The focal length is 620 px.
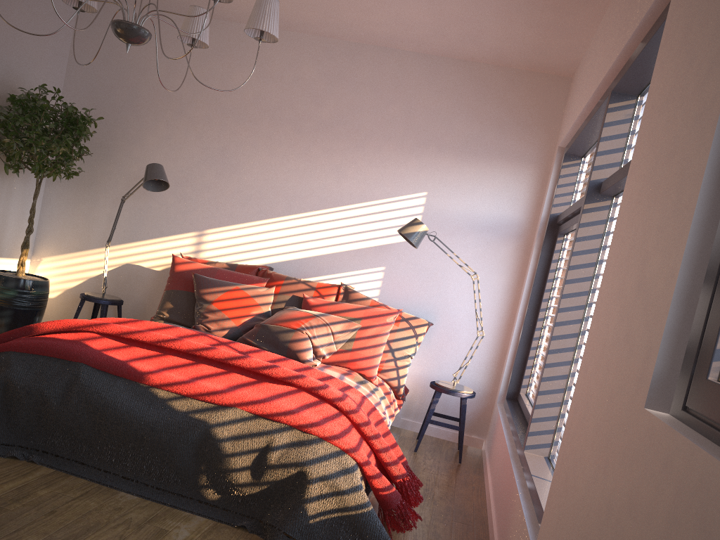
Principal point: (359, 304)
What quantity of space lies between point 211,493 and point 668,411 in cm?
207

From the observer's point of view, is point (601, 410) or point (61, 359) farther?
point (61, 359)

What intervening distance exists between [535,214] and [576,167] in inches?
18.4

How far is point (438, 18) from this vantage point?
4141 millimetres

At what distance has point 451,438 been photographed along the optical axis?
16.1ft

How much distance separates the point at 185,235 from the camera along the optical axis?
523 centimetres

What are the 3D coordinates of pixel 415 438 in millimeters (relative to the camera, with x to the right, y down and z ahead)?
(427, 1024, 4755)

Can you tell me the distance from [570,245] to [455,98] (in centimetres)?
158

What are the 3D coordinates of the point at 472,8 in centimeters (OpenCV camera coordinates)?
(70, -184, 387)

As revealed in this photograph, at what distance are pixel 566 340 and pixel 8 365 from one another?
8.84 feet

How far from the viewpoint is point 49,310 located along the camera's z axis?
5.47 metres

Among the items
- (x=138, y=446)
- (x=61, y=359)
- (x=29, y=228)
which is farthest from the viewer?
(x=29, y=228)

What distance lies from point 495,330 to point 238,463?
267cm

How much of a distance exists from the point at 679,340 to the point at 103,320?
3.17 m

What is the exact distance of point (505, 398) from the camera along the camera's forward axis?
4636 mm

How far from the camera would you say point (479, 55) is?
4647mm

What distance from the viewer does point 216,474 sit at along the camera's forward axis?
9.06 ft

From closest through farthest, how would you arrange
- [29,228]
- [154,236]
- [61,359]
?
[61,359]
[29,228]
[154,236]

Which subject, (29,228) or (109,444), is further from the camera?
(29,228)

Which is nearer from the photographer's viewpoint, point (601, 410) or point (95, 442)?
point (601, 410)

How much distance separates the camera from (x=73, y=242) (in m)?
5.41

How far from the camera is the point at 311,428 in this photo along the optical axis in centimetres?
279

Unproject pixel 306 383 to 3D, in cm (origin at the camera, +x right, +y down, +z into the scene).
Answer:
(-26, 39, 303)
